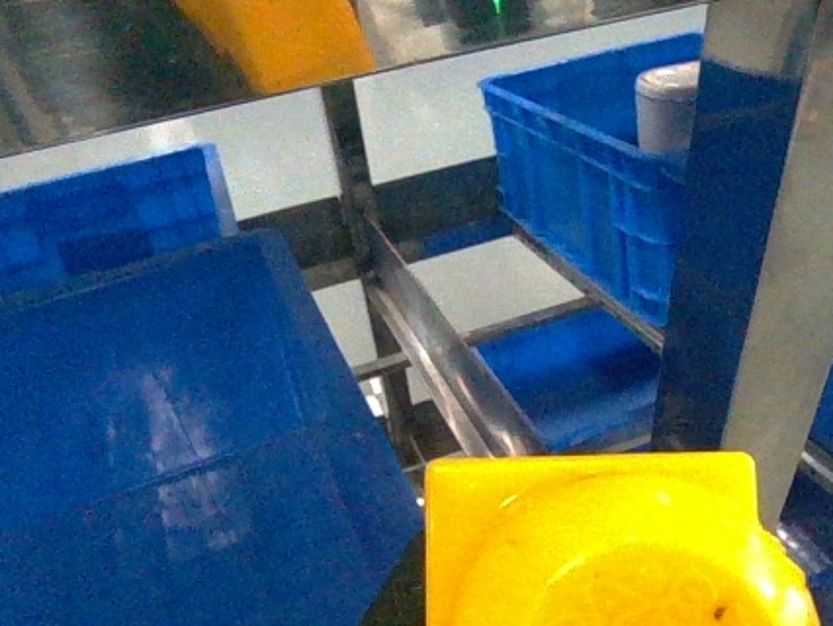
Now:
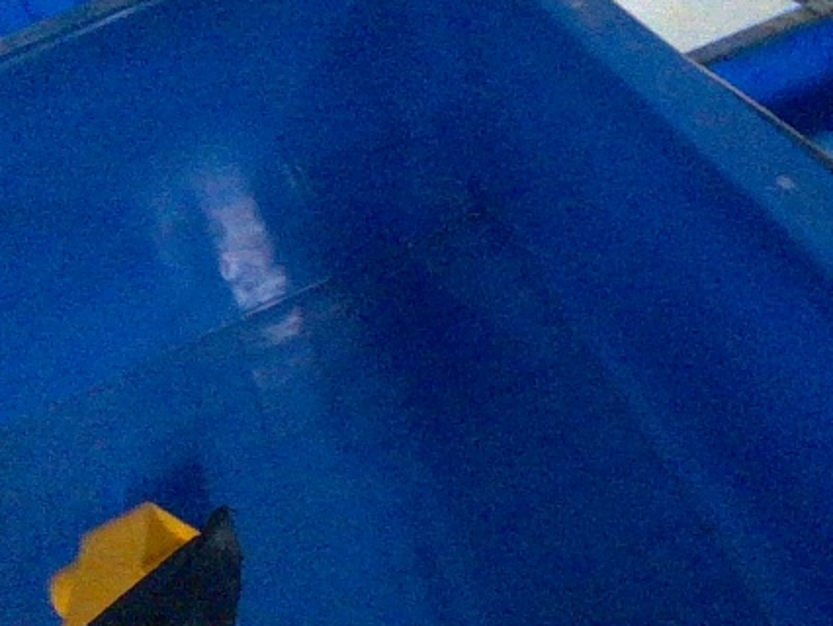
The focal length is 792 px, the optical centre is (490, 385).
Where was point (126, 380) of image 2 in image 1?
[21, 536]
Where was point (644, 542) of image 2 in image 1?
out of view
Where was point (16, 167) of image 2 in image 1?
out of view
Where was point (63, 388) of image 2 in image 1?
out of view
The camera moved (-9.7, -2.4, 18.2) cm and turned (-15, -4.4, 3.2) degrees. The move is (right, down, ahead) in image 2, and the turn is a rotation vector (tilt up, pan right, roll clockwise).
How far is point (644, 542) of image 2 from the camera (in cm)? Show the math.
Match in image 1: out of view, so can't triangulate
Depth ≈ 31.2 cm
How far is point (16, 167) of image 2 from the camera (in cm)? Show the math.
Match in image 1: out of view, so can't triangulate
Depth ≈ 33.7 cm
